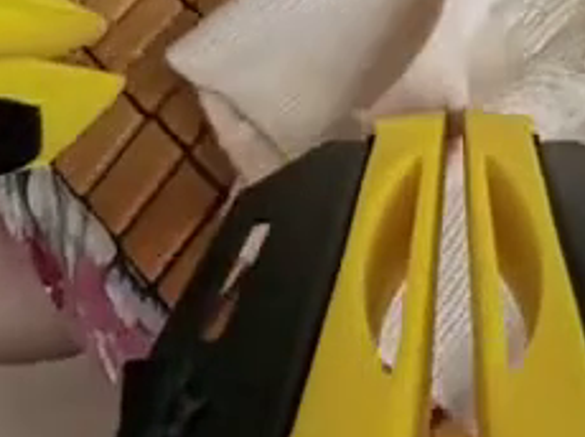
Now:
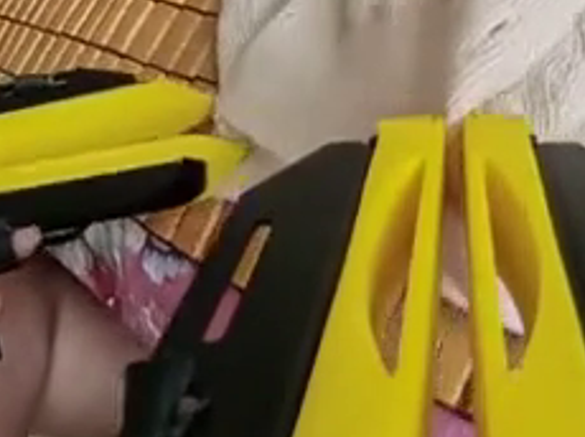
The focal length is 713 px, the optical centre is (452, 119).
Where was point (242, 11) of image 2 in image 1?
out of view
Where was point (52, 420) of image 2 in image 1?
out of view
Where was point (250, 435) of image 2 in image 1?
on the gripper
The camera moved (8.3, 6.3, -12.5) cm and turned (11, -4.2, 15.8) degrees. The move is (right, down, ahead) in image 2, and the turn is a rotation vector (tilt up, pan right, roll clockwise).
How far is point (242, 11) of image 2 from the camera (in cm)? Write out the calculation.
Match in image 1: out of view, so can't triangulate
Depth by eye: about 38.8 cm
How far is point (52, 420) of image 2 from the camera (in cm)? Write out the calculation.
Match in image 1: out of view, so can't triangulate
Depth by eye: about 51.1 cm
